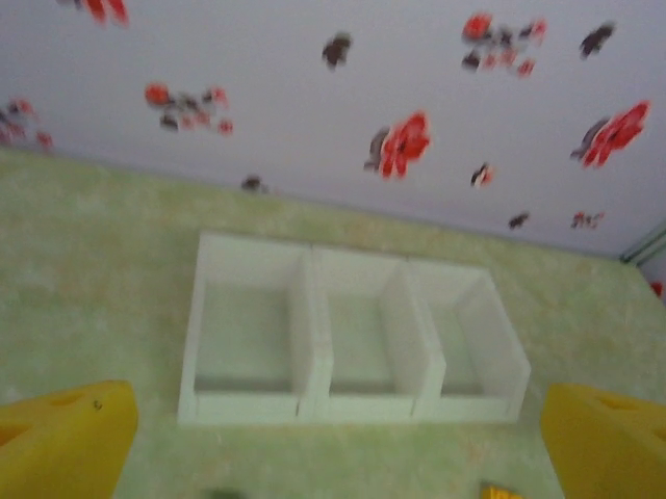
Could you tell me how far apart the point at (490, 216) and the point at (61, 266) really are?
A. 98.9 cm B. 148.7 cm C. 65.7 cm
C.
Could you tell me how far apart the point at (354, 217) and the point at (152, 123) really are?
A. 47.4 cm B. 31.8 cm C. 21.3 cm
B.
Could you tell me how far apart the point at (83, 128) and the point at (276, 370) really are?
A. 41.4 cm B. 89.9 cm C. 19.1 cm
A.
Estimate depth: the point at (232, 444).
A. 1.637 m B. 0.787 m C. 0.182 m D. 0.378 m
D.
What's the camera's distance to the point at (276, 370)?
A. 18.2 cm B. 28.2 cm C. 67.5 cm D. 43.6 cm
D.
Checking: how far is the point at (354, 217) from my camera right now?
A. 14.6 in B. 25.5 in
B.
